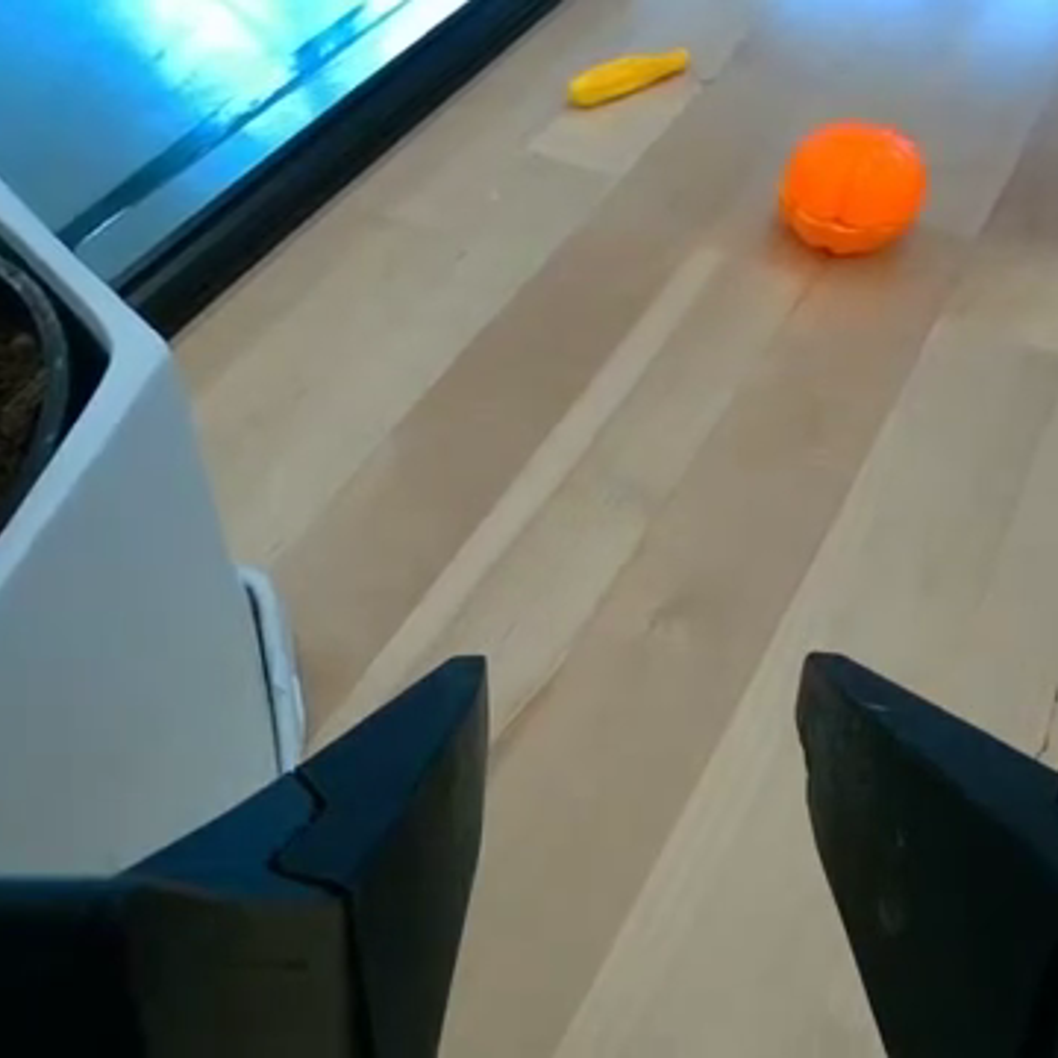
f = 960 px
Would a person facing the camera need to reach to their right to get the dimpled orange ball at (853, 189)? Answer: no
Sorting detections by x descending, would the white pot at (63, 733) come after or before an object sitting exactly at the image centre? Answer: after
In a horizontally flipped, selfie-style version of this photo, is the white pot at (63, 733) on the right or left? Answer: right
